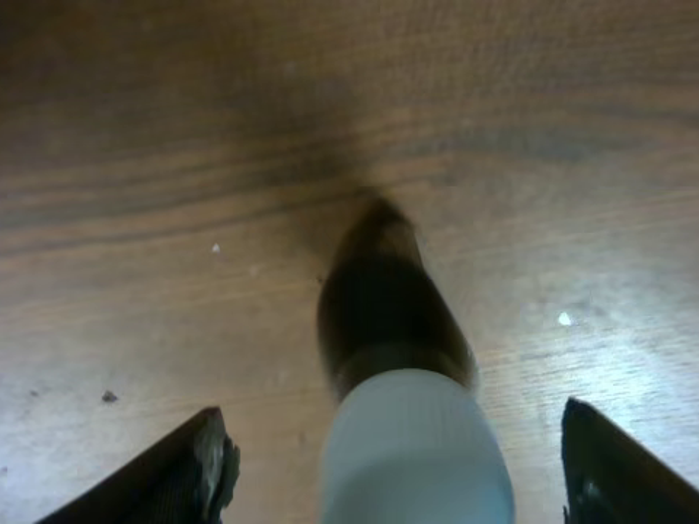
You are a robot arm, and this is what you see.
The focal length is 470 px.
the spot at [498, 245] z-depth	166 millimeters.
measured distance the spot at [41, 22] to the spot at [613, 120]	189 millimeters.
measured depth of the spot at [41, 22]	156 millimeters.
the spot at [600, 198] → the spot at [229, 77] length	132 millimeters.
